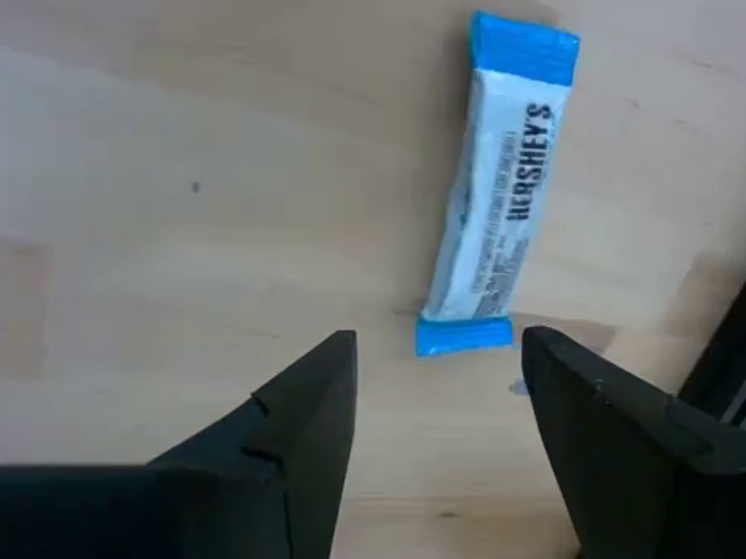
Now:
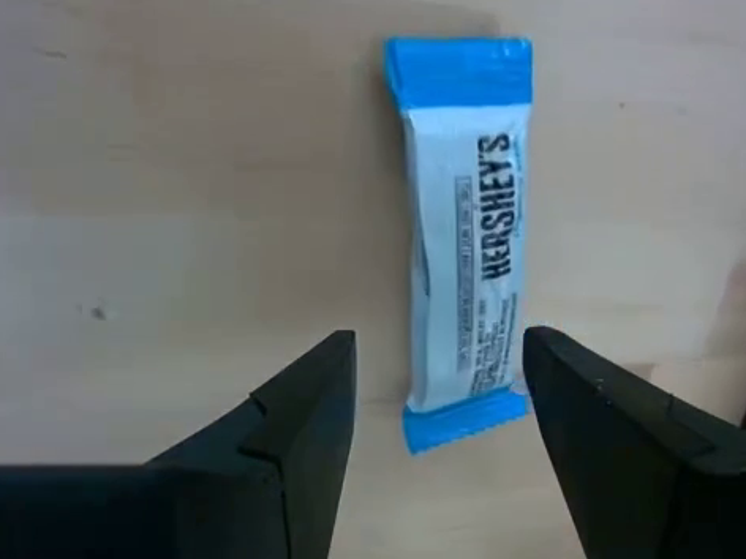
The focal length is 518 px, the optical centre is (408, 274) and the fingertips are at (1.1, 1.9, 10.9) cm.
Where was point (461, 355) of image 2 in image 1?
[477, 278]
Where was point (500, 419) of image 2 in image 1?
[492, 343]
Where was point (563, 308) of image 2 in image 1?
[560, 265]
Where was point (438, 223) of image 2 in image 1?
[484, 165]
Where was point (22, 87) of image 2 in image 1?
out of view
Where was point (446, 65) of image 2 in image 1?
[514, 42]
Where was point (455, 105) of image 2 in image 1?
[516, 74]
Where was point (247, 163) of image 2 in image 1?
[338, 86]
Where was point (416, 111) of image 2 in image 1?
[488, 71]
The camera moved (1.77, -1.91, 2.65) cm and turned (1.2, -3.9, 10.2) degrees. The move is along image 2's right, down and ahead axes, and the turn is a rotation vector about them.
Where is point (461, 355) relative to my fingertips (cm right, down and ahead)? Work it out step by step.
Same point in image 1: (477, 278)
Lens distortion: small
Corrected for the turn = (477, 278) rotated by (-1.2, 3.9, -10.2) degrees = (514, 273)
Disparity in y = 273 - 355 = -82 px
Pixels from centre = 273 - 274 = -1 px
Depth = (focal length × move down - pixels from centre × move ahead) / disparity = (518 × (-1.91) - (-1) × 2.65) / (-82) = (-989.38 - (-2.65)) / (-82) = -986.73 / (-82) = 12.0 cm
Right of the camera = (x - centre x) × depth / focal length = (461 - 408) × 12.0 / 518 = 1.2 cm
Down from the camera = (y - centre y) × depth / focal length = (355 - 274) × 12.0 / 518 = 1.9 cm
Offset = (right, down, depth) - fingertips = (1.2, 1.9, 12.0) - (1.1, 1.9, 10.9) = (0.1, 0.0, 1.1) cm
Would the fingertips close on that exact spot? maybe
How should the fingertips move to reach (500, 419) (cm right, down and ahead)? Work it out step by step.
Same point in image 1: (492, 343)
Lens distortion: small
Corrected for the turn = (492, 343) rotated by (-1.2, 3.9, -10.2) degrees = (541, 336)
Disparity in y = 336 - 419 = -83 px
Pixels from centre = 336 - 274 = 62 px
Depth = (focal length × move down - pixels from centre × move ahead) / disparity = (518 × (-1.91) - 62 × 2.65) / (-83) = (-989.38 - 164.3) / (-83) = -1153.68 / (-83) = 13.9 cm
Right of the camera = (x - centre x) × depth / focal length = (500 - 408) × 13.9 / 518 = 2.5 cm
Down from the camera = (y - centre y) × depth / focal length = (419 - 274) × 13.9 / 518 = 3.9 cm
Offset = (right, down, depth) - fingertips = (2.5, 3.9, 13.9) - (1.1, 1.9, 10.9) = (1.4, 2.0, 3.0) cm
Would the fingertips close on that exact spot? no
